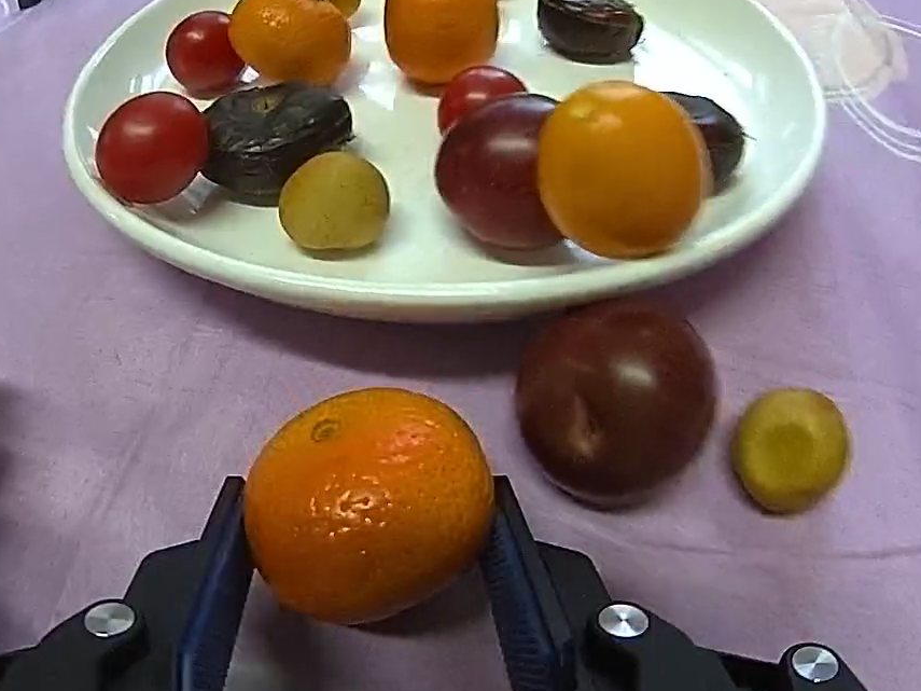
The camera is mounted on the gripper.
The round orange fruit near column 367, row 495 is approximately 42 mm in width.
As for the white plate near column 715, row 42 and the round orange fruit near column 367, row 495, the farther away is the white plate.
